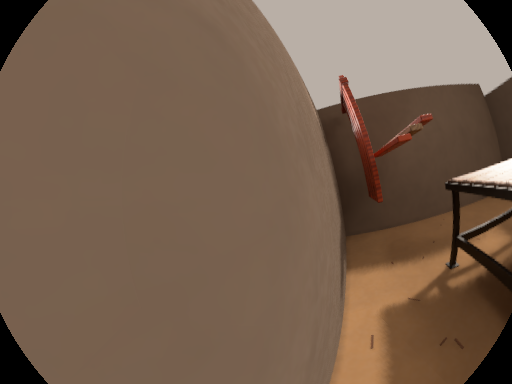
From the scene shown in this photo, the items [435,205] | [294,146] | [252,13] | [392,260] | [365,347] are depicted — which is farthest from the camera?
[435,205]

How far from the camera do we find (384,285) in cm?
104.5

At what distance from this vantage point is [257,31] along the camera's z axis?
319 millimetres

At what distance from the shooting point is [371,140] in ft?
7.514

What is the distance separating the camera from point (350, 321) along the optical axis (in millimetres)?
834

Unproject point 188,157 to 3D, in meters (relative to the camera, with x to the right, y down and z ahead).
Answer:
(-0.033, -0.017, 0.079)

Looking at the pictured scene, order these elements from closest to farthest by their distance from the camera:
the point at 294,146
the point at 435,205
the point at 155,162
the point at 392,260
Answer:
the point at 155,162 < the point at 294,146 < the point at 392,260 < the point at 435,205

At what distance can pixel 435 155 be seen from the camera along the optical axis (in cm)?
169.4

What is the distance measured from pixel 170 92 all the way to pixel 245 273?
0.376 ft

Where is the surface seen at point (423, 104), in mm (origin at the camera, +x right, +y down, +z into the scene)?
(2963, -1548, 1666)

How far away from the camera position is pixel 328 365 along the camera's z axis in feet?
1.135

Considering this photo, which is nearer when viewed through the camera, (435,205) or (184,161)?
(184,161)

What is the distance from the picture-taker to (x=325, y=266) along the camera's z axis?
13.96 inches

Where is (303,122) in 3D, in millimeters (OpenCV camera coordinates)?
(147, -214, 482)

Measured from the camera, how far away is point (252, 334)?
0.088 m

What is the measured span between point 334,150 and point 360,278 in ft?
6.737

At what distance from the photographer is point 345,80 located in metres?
1.398

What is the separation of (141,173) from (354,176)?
2.972 metres

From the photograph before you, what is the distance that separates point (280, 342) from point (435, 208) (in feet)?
11.454

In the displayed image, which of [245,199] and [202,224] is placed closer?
[202,224]

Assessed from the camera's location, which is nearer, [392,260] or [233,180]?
[233,180]

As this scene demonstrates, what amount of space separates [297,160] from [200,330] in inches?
10.59

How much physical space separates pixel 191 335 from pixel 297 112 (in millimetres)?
493
